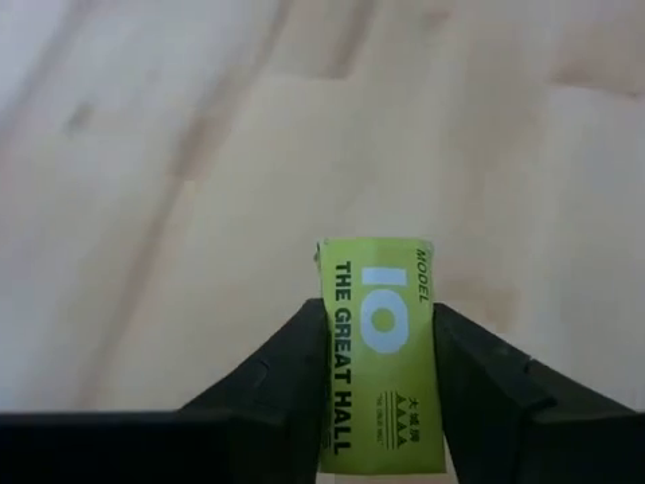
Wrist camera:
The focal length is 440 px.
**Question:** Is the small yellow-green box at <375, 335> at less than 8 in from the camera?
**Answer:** Yes.

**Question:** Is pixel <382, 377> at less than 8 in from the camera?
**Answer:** Yes.

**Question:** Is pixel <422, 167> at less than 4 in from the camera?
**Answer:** No.

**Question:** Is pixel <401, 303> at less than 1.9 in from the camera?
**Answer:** No.

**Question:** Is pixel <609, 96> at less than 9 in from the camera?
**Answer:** Yes.

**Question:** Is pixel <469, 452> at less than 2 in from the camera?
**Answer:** No.

